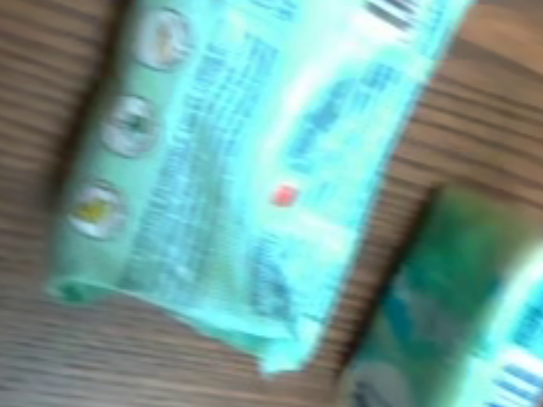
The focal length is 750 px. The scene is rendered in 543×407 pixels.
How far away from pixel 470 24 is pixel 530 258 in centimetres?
7.0

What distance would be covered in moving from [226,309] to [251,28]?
66 mm

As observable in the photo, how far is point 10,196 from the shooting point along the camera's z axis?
190mm

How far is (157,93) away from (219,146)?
1.8 cm

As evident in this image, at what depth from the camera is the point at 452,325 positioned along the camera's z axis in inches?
7.28

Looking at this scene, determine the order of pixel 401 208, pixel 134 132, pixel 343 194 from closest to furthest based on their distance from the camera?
1. pixel 134 132
2. pixel 343 194
3. pixel 401 208

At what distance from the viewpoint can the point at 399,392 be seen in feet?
0.638

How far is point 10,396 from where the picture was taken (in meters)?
0.205

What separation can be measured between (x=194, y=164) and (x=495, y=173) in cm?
9.7

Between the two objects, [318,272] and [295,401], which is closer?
[318,272]

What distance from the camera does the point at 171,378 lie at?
214mm

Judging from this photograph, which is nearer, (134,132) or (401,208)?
(134,132)

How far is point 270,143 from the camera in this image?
17.3 centimetres

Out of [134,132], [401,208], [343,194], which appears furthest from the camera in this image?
[401,208]

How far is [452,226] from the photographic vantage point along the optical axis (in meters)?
0.199

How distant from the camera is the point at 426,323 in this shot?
194mm

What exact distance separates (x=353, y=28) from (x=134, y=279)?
0.075 m

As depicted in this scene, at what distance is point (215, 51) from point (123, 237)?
4.5 centimetres

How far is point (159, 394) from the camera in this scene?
215 millimetres

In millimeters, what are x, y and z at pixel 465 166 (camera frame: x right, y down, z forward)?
(57, -11, 214)

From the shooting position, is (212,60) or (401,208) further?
(401,208)

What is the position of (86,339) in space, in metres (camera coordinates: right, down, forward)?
(-0.048, 0.036, 0.205)

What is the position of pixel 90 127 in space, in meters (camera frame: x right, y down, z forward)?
(-0.038, -0.016, 0.165)
